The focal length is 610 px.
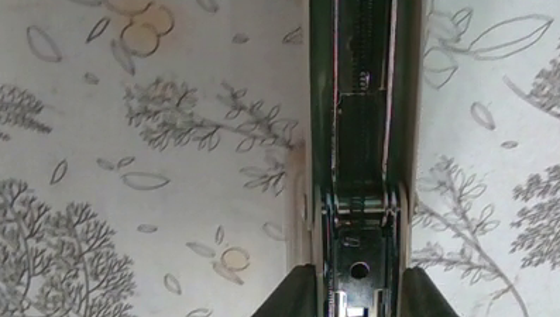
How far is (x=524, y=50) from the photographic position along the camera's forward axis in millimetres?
143

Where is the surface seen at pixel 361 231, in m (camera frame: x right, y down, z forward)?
(0.019, 0.017, 0.135)

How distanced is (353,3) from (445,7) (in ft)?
0.093

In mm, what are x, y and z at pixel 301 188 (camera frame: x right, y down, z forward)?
(6, 8, 159)

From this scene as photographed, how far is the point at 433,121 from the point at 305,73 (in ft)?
0.117

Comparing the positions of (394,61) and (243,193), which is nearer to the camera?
(394,61)

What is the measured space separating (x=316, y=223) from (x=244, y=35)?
4.6cm

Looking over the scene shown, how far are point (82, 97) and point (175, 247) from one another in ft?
0.147

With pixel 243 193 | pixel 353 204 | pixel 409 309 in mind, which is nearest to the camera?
pixel 409 309

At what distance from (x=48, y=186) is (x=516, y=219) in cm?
12.3

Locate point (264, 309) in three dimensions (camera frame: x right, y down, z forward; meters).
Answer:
(-0.003, 0.028, 0.112)

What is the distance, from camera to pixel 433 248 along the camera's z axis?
165 millimetres

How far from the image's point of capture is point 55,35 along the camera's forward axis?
14.7 centimetres

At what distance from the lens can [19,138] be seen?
15.7cm

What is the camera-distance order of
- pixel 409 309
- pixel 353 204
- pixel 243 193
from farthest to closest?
1. pixel 243 193
2. pixel 353 204
3. pixel 409 309

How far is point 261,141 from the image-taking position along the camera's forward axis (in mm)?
154

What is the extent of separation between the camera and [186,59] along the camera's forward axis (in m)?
0.147

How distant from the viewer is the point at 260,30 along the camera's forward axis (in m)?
0.144

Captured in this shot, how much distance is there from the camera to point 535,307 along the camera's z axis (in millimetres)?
172

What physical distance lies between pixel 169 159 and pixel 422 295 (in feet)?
0.242

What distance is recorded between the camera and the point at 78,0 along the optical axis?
0.471ft

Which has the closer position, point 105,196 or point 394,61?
point 394,61

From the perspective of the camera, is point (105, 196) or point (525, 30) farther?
point (105, 196)
